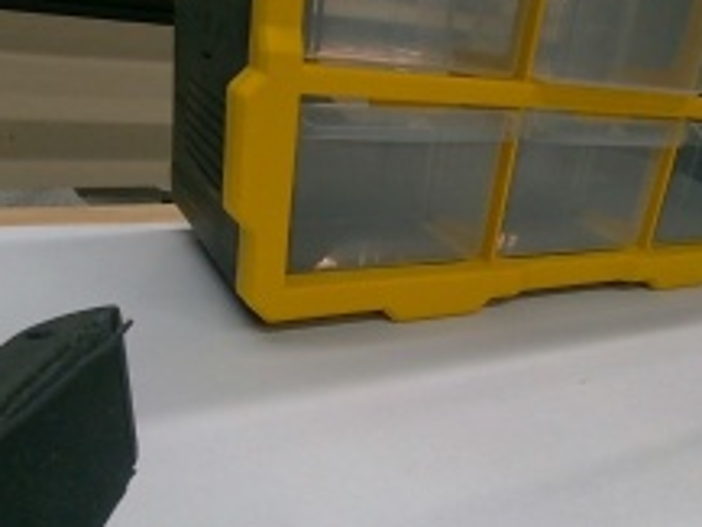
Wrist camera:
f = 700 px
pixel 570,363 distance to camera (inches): 13.0
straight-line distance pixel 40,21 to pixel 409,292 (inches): 45.8
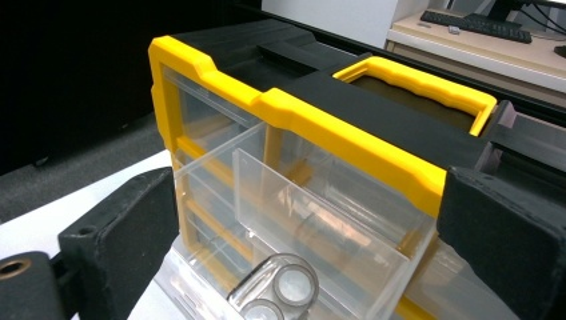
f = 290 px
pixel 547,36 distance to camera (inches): 49.0
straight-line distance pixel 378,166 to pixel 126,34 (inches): 61.8
